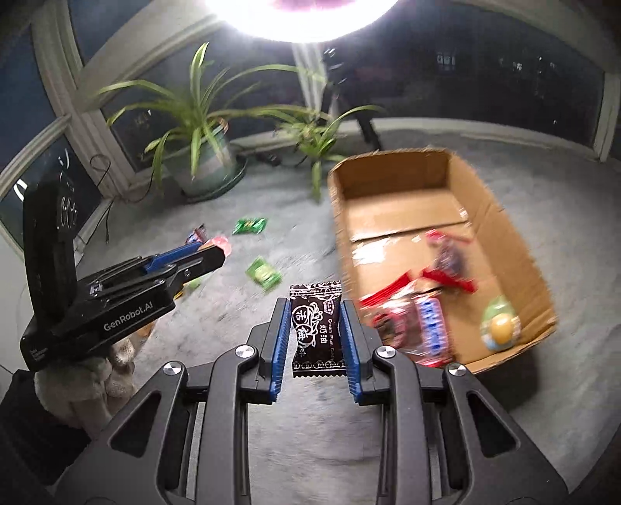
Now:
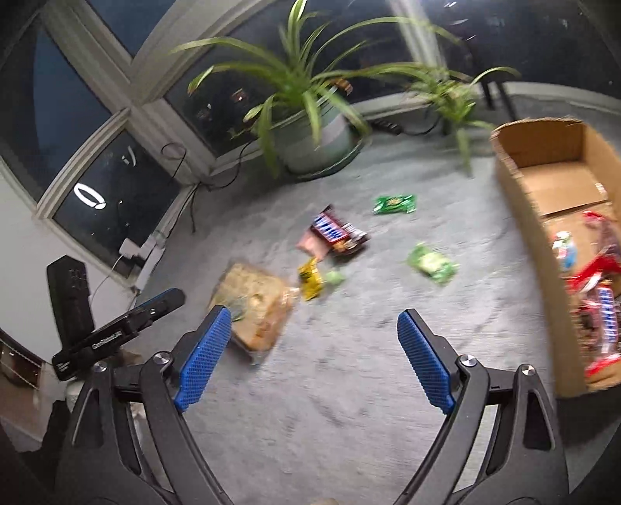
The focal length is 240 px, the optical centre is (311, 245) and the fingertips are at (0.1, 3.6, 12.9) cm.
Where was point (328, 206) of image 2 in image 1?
[201, 226]
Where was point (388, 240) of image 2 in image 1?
[238, 254]
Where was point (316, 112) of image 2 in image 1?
[197, 148]
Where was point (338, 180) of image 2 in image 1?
[216, 203]
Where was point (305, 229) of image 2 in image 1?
[182, 243]
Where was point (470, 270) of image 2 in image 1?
[294, 280]
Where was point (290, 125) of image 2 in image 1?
[181, 156]
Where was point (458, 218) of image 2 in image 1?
[297, 238]
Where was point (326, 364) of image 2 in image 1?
[182, 347]
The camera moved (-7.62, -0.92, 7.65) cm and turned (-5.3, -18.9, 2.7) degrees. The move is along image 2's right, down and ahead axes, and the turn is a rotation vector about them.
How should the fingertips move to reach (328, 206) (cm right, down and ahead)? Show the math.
In image 1: (201, 226)
Lens distortion: too large to triangulate
Estimated depth ≈ 31.2 cm
Right of the camera = (x - centre x) · depth / focal length = (328 - 311) · 31.2 / 240 = 2.2 cm
Down from the camera = (y - centre y) · depth / focal length = (206 - 245) · 31.2 / 240 = -5.1 cm
Offset = (right, down, depth) - fingertips = (2.2, -5.1, 31.2) - (0.1, 3.6, 12.9) = (2.1, -8.7, 18.3) cm
Would the fingertips close on that exact spot? no
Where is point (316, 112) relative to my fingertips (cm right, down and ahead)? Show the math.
In image 1: (197, 148)
Lens distortion: too large to triangulate
Estimated depth ≈ 25.4 cm
Right of the camera ≈ 0.6 cm
Down from the camera ≈ -15.9 cm
Offset = (right, down, depth) - fingertips = (0.6, -15.9, 25.4) - (0.1, 3.6, 12.9) = (0.5, -19.5, 12.5) cm
Would the fingertips close on that exact spot? no
